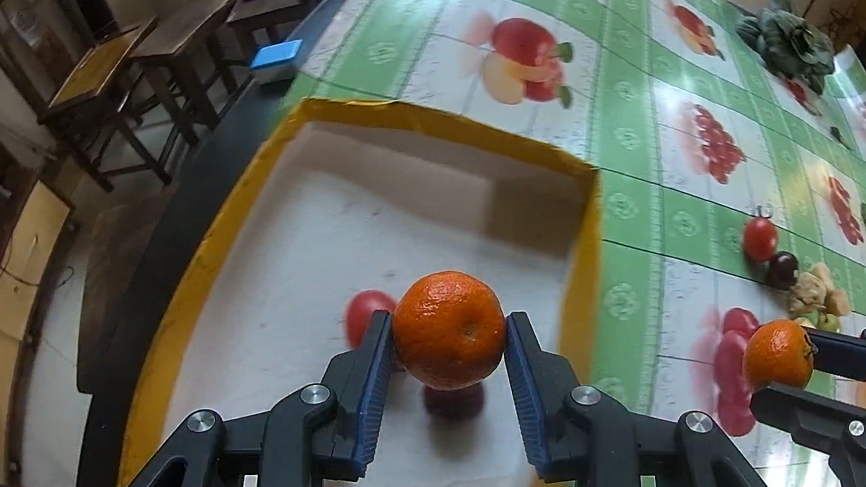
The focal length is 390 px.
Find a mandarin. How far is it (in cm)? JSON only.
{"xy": [448, 337], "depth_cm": 10.3}
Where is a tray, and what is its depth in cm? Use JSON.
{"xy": [584, 274], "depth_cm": 18.3}
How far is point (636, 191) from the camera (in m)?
0.25
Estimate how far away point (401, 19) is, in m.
0.28
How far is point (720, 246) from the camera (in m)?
0.23
